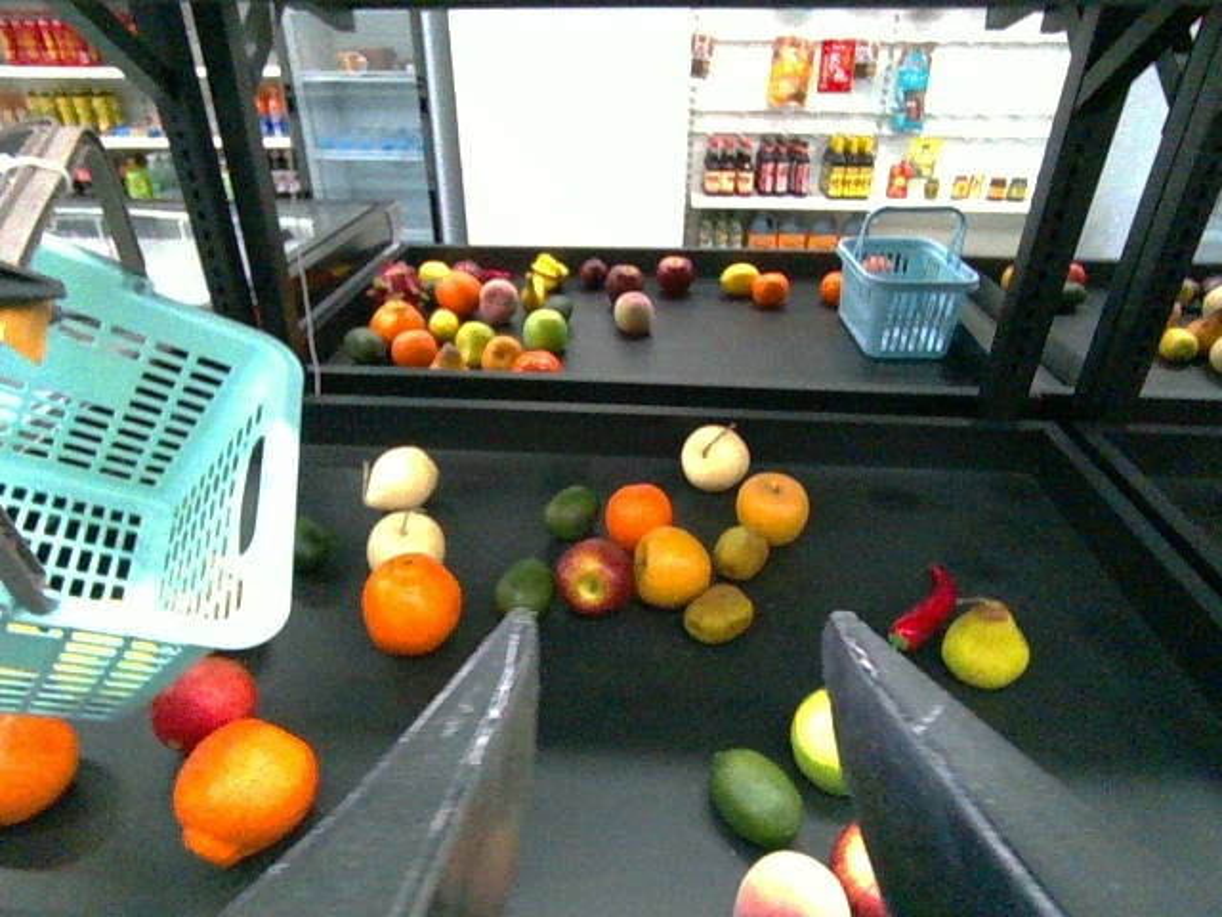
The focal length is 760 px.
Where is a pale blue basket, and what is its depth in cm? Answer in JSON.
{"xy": [159, 411], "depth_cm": 62.5}
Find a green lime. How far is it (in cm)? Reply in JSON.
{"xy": [757, 801], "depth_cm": 56.4}
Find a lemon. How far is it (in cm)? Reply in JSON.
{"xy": [739, 276], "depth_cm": 153.2}
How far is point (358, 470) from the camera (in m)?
1.030
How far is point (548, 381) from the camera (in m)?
1.111
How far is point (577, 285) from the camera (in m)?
1.605
